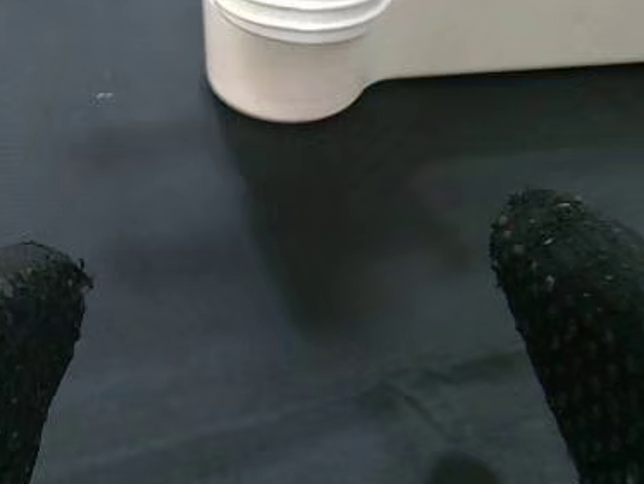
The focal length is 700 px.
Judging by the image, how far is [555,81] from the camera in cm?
26.6

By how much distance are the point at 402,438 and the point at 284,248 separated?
6.0 cm

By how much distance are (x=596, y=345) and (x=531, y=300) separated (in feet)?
0.047

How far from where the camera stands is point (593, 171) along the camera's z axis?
236mm

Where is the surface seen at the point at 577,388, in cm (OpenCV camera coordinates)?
(2.9, 1.6, 8.4)

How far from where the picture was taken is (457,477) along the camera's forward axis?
0.539 ft

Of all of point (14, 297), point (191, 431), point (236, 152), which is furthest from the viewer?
point (236, 152)

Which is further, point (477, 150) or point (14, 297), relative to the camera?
point (477, 150)

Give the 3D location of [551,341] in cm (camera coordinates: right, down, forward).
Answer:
(2.7, 1.2, 8.9)

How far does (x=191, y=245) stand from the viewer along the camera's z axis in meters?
0.194

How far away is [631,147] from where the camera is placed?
24.8 centimetres

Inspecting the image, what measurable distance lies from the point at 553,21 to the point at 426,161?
0.214 feet

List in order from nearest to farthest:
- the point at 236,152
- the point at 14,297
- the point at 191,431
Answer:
the point at 14,297 → the point at 191,431 → the point at 236,152

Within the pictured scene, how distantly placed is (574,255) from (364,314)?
10.6cm

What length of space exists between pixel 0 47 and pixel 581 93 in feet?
0.698

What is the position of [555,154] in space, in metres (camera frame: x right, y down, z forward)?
(0.076, -0.029, 0.239)

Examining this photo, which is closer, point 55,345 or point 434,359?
point 55,345

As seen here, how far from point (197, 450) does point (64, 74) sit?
0.476 feet

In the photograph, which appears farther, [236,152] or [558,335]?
[236,152]

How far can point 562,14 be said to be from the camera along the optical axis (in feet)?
0.778

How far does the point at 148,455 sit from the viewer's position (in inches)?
6.14

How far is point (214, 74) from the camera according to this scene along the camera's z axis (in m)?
0.226

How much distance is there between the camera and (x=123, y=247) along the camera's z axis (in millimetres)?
190
